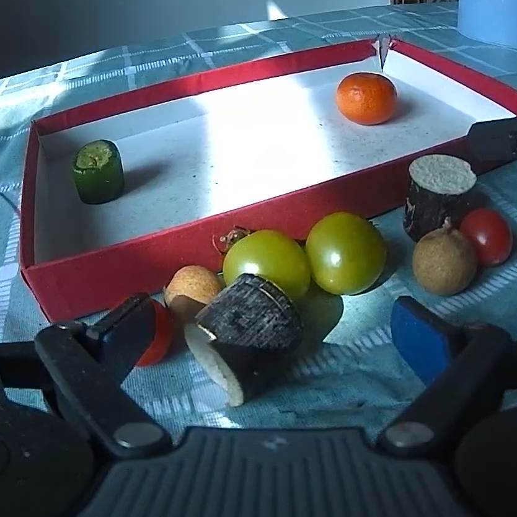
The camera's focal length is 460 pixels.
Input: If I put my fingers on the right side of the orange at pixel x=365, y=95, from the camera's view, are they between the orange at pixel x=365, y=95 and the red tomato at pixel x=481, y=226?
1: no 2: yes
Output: 2
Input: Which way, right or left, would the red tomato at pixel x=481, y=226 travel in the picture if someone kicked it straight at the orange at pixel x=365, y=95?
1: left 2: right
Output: 1
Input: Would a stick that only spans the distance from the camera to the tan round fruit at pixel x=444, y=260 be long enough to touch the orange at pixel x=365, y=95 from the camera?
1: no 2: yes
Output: 1
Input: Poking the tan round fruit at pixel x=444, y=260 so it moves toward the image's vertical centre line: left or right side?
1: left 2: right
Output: 2
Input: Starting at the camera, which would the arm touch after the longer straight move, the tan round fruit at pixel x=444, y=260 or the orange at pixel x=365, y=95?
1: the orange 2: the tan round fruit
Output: 1
